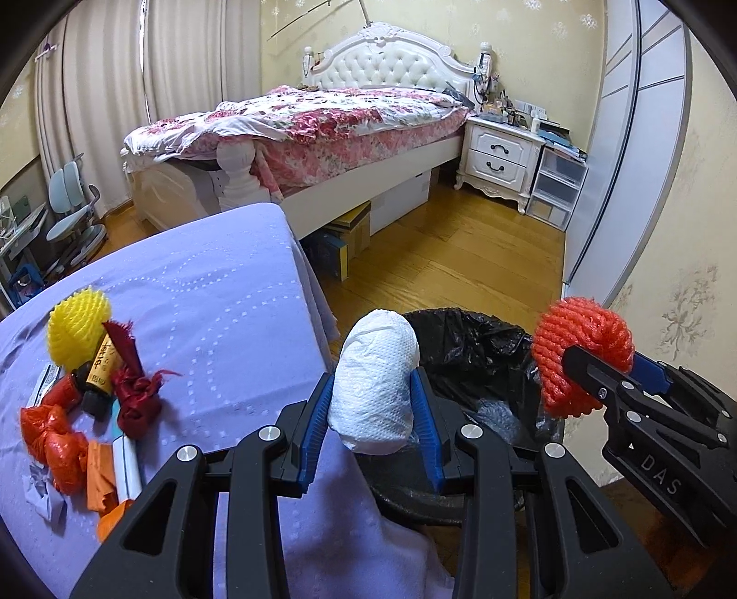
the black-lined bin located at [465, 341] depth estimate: 0.361 meters
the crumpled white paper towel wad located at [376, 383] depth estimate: 0.108 meters
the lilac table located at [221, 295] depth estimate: 0.198 meters
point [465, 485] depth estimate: 0.063 meters
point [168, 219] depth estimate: 1.145 meters
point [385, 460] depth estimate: 0.314 meters
